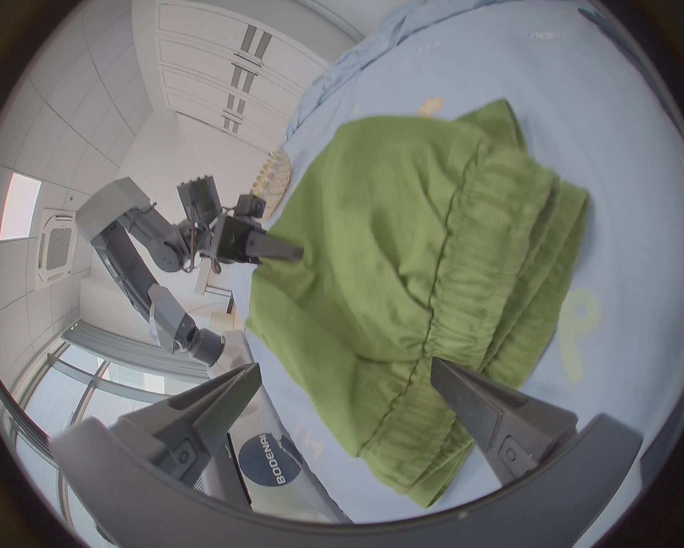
The distance from the camera to the spot at pixel [271, 118] comes out to 56 in.
The distance from the camera to the spot at pixel [205, 274] comes out to 110 in.
The distance from the camera to the spot at pixel [313, 445] comes out to 6 in.
The distance from the camera to the spot at pixel [227, 291] comes out to 125 in.
The distance from the camera to the spot at pixel [217, 247] comes out to 7 in.
The distance from the camera to the spot at pixel [191, 222] comes out to 8 in.
The image puts the spot at pixel [228, 361] at a depth of 14 in.
distance from the spot at pixel [271, 118] to the spot at pixel [205, 274] is roughly 105 in
